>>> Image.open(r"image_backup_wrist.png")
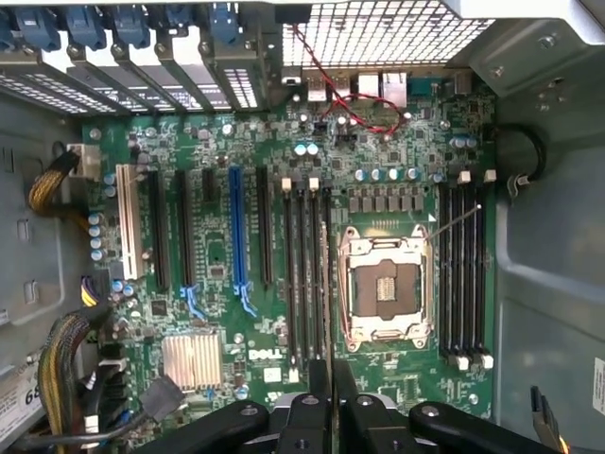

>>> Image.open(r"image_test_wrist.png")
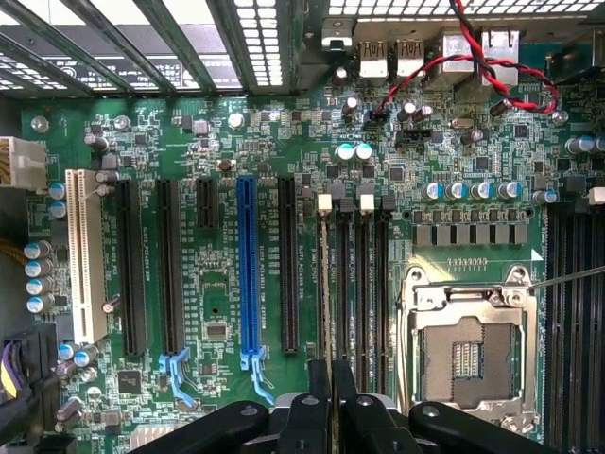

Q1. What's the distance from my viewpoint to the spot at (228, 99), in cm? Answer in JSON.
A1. {"answer_cm": 19.2}

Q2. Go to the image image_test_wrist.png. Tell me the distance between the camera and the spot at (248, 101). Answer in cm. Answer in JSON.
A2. {"answer_cm": 19.2}

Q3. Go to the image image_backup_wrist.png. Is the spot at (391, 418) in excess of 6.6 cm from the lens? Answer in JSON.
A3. {"answer": true}

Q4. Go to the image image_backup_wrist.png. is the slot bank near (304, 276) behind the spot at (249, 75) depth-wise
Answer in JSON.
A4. {"answer": true}

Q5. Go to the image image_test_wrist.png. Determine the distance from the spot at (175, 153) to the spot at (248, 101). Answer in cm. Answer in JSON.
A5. {"answer_cm": 4.6}

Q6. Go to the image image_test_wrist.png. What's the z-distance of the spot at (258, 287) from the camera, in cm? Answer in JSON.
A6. {"answer_cm": 19.5}

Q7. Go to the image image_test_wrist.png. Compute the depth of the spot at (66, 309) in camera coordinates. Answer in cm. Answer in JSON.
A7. {"answer_cm": 19.5}

